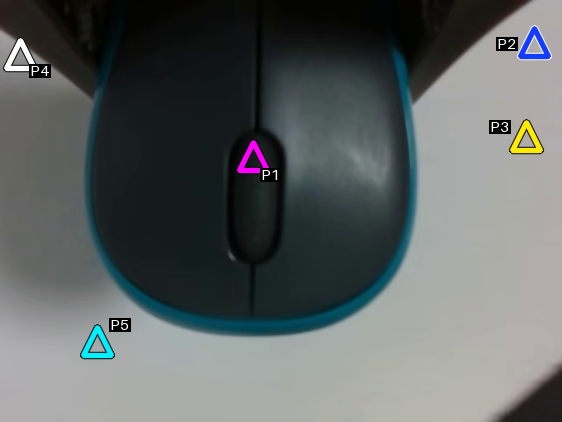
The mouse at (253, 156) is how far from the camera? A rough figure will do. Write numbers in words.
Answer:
Nine centimetres
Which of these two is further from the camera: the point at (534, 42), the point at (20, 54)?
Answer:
The point at (534, 42)
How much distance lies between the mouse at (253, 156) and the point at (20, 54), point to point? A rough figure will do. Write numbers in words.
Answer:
Nineteen centimetres
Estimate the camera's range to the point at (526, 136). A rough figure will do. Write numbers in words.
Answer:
Twenty-four centimetres
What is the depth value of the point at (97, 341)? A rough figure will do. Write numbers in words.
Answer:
Eighteen centimetres
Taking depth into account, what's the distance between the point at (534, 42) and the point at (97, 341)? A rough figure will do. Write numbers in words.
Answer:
Twenty-four centimetres
